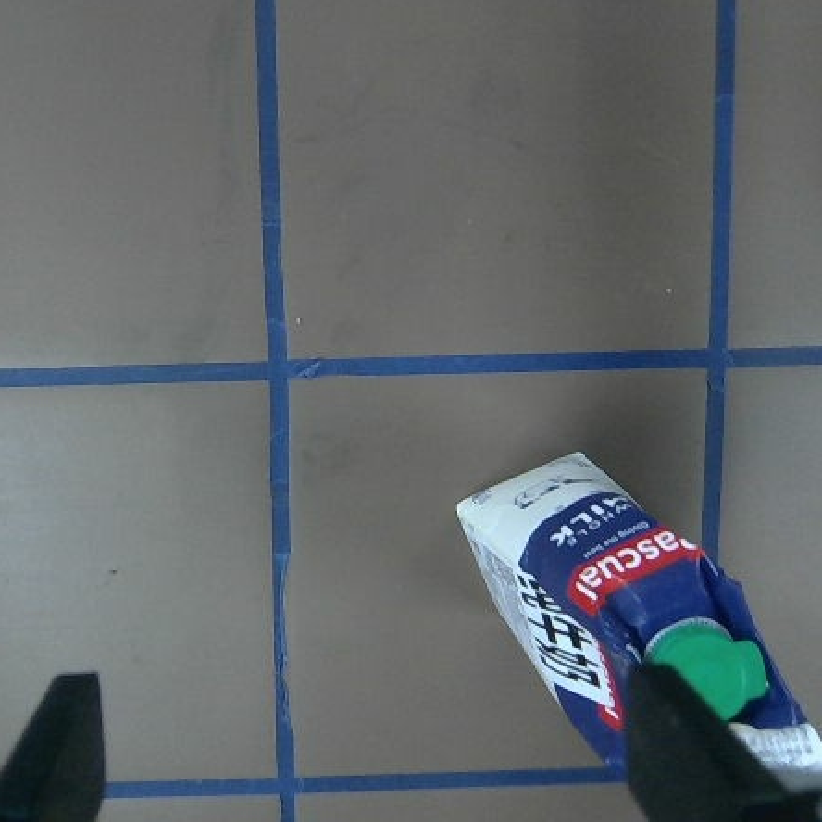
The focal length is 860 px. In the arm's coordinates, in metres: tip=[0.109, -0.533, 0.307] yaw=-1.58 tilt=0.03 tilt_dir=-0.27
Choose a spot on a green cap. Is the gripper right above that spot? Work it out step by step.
Green cap: pixel (721, 665)
Going straight down, the gripper lands at: (314, 447)
Gap right in the image ≈ 0.130 m
Gap up in the image ≈ -0.047 m
Image right, in the arm's axes = (cos(yaw), sin(yaw)) = (cos(-1.58), sin(-1.58)) = (-0.009, -1.000)
Image up, in the arm's axes = (-sin(yaw), cos(yaw)) = (1.000, -0.009)
Move = gap right × image right + gap up × image up = 0.130 × (-0.009, -1.000) + (-0.047) × (1.000, -0.009) = (-0.048, -0.130) m
Goal = tip + move = (0.109, -0.533) + (-0.048, -0.130) = (0.061, -0.663) m
Distance to move = √((-0.048)² + (-0.130)²) = 0.139 m
Lined up (within 0.02 m)? 0.139 ≥ 0.02, so no
